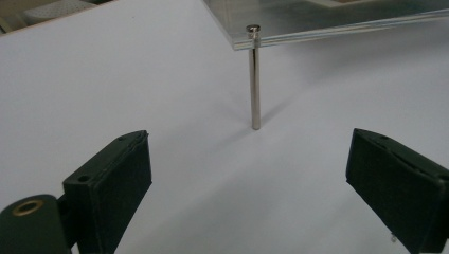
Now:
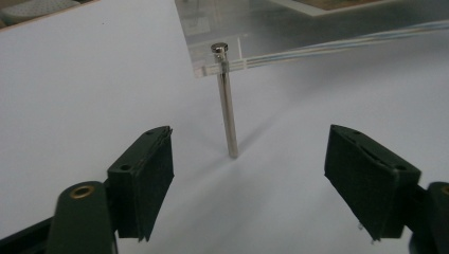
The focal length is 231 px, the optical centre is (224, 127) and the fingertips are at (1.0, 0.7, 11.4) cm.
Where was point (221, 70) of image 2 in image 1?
[253, 46]
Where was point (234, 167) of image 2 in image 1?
[255, 139]
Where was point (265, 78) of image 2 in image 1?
[282, 63]
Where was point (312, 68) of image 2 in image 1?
[326, 54]
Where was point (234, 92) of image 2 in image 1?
[261, 68]
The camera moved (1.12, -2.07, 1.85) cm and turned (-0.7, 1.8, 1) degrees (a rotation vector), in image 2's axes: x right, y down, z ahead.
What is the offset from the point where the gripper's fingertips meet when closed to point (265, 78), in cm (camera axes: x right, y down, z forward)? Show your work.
In image 1: (282, 63)
Lens distortion: small
Without the rotation = (282, 63) rotated by (0.7, -1.8, -1) degrees = (273, 59)
Parallax in y = 59 − 78 = -19 px
Pixels from centre = 59 − 127 = -68 px
Depth = (focal length × move down − pixels from centre × move ahead) / parallax = (231 × (-2.07) − (-68) × 1.85) / (-19) = (-478.17 − (-125.8)) / (-19) = -352.37 / (-19) = 18.5 cm
Right of the camera = (x − centre x) × depth / focal length = (265 − 224) × 18.5 / 231 = 3.3 cm
Down from the camera = (y − centre y) × depth / focal length = (78 − 127) × 18.5 / 231 = -3.9 cm
Offset = (right, down, depth) − fingertips = (3.3, -3.9, 18.5) − (1.0, 0.7, 11.4) = (2.3, -4.6, 7.1) cm
Is that point where the fingertips would close? no
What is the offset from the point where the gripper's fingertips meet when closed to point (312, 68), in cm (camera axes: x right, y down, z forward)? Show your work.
In image 1: (326, 54)
Lens distortion: small
Without the rotation = (326, 54) rotated by (0.7, -1.8, -1) degrees = (317, 50)
Parallax in y = 50 − 68 = -18 px
Pixels from centre = 50 − 127 = -77 px
Depth = (focal length × move down − pixels from centre × move ahead) / parallax = (231 × (-2.07) − (-77) × 1.85) / (-18) = (-478.17 − (-142.45)) / (-18) = -335.72 / (-18) = 18.7 cm
Right of the camera = (x − centre x) × depth / focal length = (312 − 224) × 18.7 / 231 = 7.1 cm
Down from the camera = (y − centre y) × depth / focal length = (68 − 127) × 18.7 / 231 = -4.8 cm
Offset = (right, down, depth) − fingertips = (7.1, -4.8, 18.7) − (1.0, 0.7, 11.4) = (6.1, -5.5, 7.3) cm
Is that point where the fingertips would close? no
